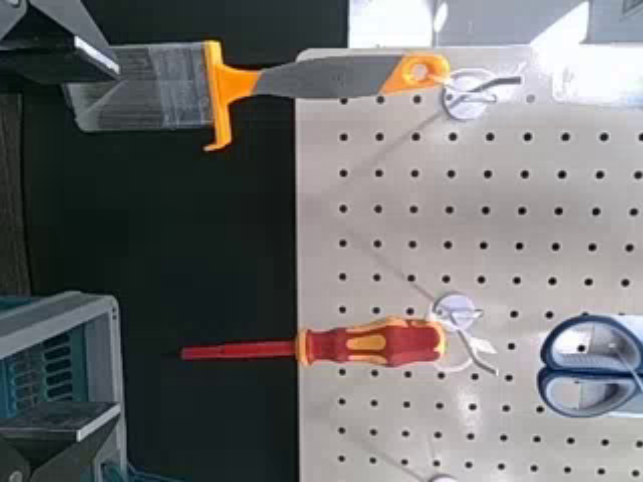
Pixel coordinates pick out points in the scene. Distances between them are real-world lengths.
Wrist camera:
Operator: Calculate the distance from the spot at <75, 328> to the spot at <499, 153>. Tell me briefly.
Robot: Best guess: 33.4 cm.
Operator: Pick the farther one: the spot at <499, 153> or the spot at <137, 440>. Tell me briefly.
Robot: The spot at <137, 440> is farther.
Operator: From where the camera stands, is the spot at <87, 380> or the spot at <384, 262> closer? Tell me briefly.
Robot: The spot at <87, 380>, by the look of it.
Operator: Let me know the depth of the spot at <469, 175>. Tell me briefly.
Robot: Roughly 34.8 cm.
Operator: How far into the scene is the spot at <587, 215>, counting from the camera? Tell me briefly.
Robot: I'd say 34.3 cm.
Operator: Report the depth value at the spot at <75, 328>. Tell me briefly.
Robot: The depth is 29.1 cm.
